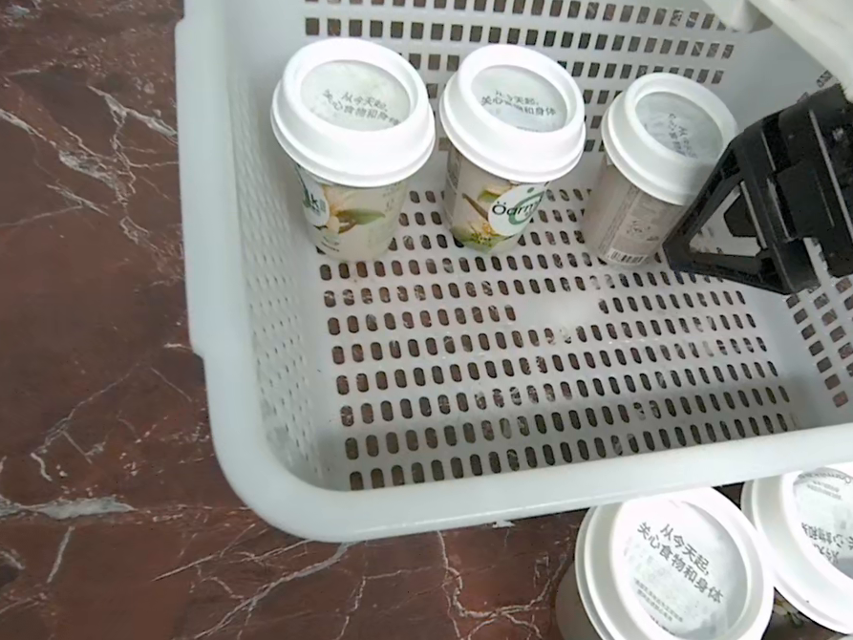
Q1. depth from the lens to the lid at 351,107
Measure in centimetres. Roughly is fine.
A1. Looks like 30cm.

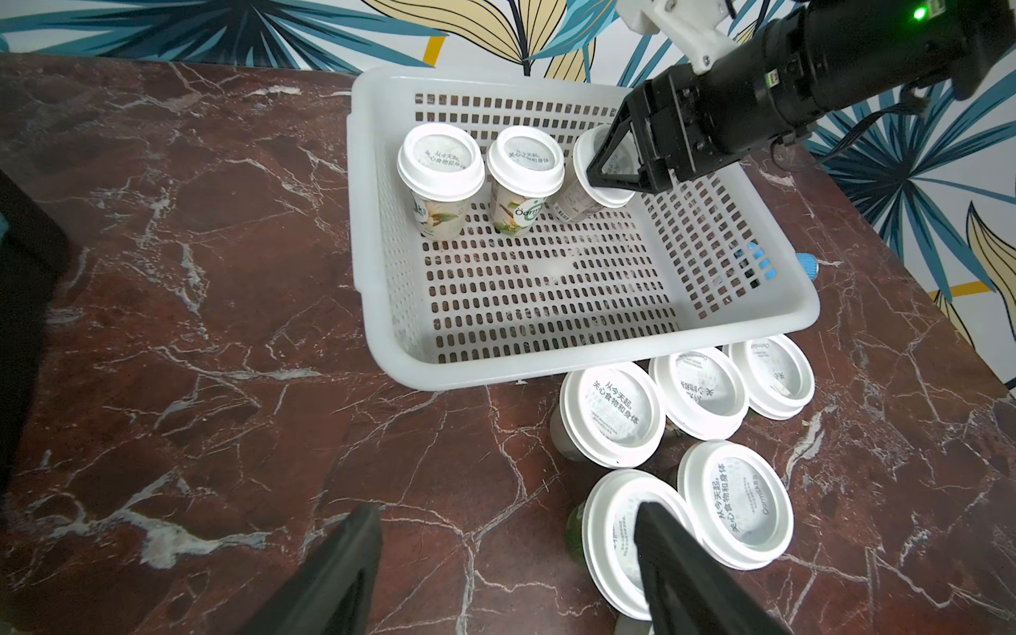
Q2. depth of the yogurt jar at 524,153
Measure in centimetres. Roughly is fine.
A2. Looks like 33cm.

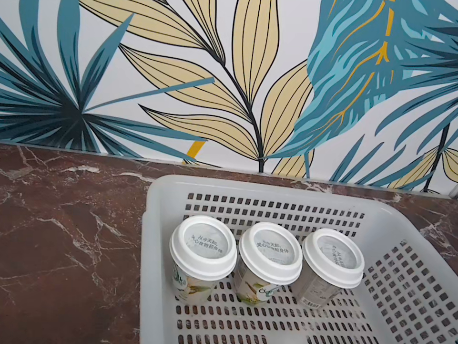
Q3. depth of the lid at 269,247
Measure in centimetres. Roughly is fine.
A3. Looks like 37cm.

